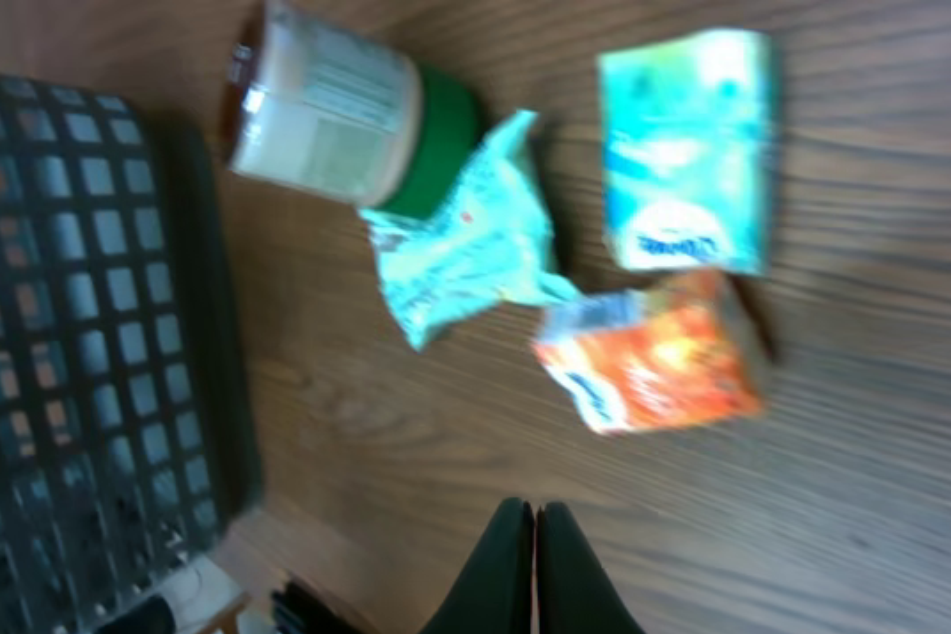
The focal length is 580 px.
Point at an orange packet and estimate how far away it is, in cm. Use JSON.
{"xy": [653, 352], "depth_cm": 18.8}
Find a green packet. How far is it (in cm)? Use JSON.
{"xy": [683, 87], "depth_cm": 18.0}
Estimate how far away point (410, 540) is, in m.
0.37
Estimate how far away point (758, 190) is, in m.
0.18
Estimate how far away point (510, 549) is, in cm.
7.4
